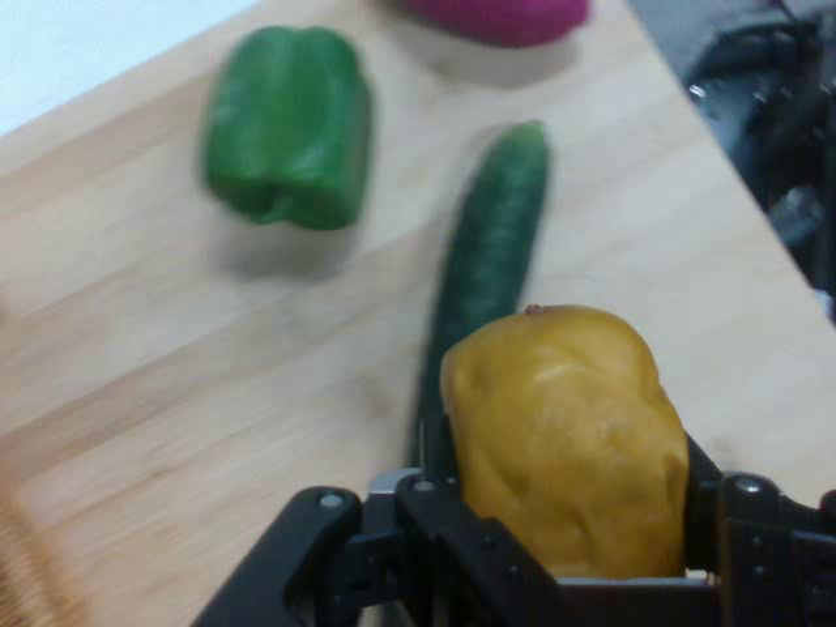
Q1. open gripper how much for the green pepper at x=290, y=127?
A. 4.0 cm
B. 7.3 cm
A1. B

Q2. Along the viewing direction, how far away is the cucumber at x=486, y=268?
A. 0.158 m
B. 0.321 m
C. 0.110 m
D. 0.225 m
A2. B

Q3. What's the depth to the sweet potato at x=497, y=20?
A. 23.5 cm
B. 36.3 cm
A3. B

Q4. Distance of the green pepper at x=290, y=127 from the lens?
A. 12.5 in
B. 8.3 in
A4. A

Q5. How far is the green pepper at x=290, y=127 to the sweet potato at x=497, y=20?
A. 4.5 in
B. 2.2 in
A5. A

